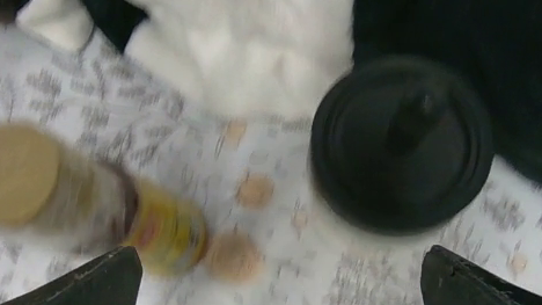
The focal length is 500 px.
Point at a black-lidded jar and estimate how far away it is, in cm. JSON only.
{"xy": [400, 137], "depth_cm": 15.3}
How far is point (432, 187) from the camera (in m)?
0.162
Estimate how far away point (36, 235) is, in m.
0.136
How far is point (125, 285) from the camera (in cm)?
13.8
